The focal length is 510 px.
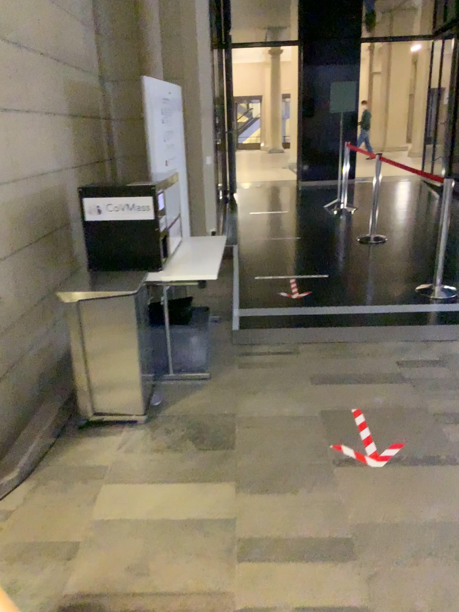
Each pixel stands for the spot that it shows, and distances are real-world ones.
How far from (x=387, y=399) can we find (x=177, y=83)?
3.66 metres

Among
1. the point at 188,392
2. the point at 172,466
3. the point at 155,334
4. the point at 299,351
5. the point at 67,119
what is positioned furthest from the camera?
the point at 67,119

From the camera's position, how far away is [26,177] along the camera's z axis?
3.08 meters

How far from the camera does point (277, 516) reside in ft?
6.80

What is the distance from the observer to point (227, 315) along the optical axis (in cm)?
427

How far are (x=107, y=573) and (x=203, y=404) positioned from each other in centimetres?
123

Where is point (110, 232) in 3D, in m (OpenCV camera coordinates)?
(-0.71, -0.40, 3.06)

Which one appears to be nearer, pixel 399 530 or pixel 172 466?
pixel 399 530

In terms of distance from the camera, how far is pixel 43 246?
132 inches

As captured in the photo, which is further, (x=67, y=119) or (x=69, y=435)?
(x=67, y=119)

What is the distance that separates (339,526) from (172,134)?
142 inches

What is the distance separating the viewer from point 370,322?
4.02 m

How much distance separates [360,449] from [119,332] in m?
1.34

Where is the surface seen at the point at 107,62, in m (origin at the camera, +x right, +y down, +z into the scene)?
(-1.10, -2.16, 4.66)

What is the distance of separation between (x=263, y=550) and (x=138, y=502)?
0.58m

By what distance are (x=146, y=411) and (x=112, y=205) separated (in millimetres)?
1205

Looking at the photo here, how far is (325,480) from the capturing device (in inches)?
89.4

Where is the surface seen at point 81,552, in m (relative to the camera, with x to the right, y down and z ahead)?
(-0.55, 0.95, 1.92)

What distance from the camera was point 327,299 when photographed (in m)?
4.46

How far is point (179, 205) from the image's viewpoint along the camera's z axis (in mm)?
4773

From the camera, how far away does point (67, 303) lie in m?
2.60

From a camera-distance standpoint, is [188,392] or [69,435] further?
[188,392]

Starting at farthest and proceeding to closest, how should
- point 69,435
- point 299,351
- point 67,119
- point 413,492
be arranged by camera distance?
1. point 67,119
2. point 299,351
3. point 69,435
4. point 413,492
